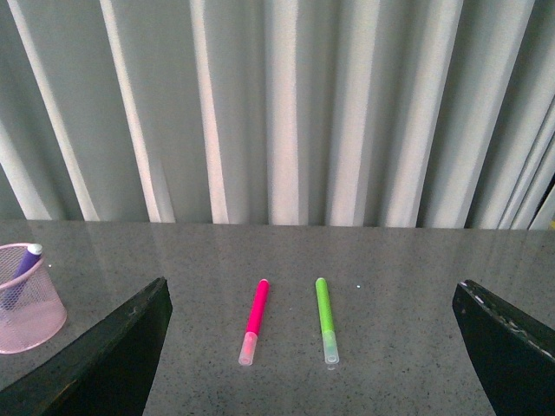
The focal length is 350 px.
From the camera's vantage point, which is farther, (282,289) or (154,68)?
(154,68)

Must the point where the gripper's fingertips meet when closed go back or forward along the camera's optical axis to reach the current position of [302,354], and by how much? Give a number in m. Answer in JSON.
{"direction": "forward", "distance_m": 0.299}

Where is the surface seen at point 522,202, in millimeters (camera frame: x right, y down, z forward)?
(440, -18, 615)

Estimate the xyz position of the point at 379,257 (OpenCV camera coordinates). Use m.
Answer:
(0.168, 0.075, 0.571)

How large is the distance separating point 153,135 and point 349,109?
32.7 cm

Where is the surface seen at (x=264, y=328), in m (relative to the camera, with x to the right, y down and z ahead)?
(-0.016, 0.147, 0.436)

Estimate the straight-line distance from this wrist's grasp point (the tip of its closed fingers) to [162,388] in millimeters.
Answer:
337

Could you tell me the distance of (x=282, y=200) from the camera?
64.6 cm

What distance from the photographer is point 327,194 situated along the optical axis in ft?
2.174

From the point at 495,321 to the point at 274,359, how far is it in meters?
0.349

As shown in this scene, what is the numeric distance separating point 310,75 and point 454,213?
0.362m

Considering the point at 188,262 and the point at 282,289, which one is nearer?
the point at 282,289

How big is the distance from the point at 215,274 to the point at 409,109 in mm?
402

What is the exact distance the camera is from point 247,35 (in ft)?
1.752

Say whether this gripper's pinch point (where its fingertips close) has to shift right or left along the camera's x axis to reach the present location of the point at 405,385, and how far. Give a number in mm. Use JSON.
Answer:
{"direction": "right", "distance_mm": 128}

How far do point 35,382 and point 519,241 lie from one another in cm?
72.4

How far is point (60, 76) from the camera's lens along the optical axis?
528mm

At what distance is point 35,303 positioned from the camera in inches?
15.47

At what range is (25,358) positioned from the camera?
39.6 cm

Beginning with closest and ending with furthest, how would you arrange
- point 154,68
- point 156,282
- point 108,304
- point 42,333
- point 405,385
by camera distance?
point 156,282 → point 405,385 → point 42,333 → point 108,304 → point 154,68

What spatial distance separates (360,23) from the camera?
484 mm

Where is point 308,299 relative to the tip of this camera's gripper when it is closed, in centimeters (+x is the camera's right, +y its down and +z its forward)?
(3.4, 9.9, 38.0)

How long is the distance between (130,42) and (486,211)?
0.662 metres

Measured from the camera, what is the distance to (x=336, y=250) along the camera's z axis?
1.936ft

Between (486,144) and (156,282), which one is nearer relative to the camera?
(156,282)

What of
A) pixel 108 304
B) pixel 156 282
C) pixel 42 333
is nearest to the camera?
pixel 156 282

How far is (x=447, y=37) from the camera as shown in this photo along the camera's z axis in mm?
473
